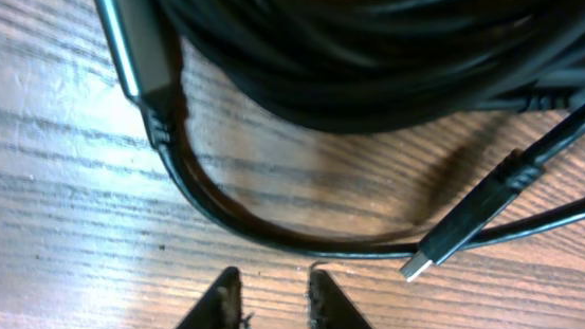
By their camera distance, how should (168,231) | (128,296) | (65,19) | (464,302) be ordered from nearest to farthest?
(65,19) → (168,231) → (128,296) → (464,302)

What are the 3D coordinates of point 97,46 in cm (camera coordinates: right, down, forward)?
(-3.9, -2.4, 6.7)

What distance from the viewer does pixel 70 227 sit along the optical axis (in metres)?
0.102

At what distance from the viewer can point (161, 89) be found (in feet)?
0.230

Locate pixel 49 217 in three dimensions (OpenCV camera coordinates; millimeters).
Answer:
(-72, 16, 99)

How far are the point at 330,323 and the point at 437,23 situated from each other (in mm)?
61

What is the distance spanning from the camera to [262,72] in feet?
0.228

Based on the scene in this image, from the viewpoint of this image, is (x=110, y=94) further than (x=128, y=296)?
No

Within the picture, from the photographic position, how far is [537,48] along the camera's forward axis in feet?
0.213

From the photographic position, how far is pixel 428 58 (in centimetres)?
7.0

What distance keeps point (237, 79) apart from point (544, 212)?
111mm

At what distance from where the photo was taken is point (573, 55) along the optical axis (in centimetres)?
6.8

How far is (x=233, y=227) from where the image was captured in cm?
10.5

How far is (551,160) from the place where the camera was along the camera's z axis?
0.333ft

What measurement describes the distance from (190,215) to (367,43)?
7.0 centimetres

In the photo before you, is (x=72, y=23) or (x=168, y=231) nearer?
(x=72, y=23)

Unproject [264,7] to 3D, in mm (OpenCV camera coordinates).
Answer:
(-5, -28, 62)

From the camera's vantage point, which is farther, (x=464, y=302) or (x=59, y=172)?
(x=464, y=302)

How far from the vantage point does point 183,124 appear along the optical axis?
82mm

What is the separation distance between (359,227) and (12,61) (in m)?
0.101

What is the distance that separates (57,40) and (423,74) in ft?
0.241

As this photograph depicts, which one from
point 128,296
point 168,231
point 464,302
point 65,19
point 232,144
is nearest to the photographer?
point 65,19

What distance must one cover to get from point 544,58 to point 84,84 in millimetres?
93
